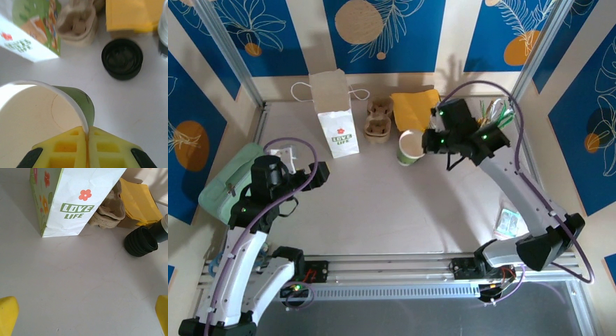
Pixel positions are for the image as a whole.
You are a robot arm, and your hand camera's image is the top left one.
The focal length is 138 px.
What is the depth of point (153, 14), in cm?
31.9
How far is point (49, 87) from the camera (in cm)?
8.4
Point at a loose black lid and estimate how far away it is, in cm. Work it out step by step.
Pixel: (122, 58)
Edges: (113, 39), (132, 78)
Apparent size = sqrt((132 - 113)**2 + (78 - 39)**2) = 43 px
True size ~ 9.9 cm
Distance from the camera = focal length * true size / apparent size = 138 * 9.9 / 43 = 31.8 cm
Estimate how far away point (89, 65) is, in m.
0.412
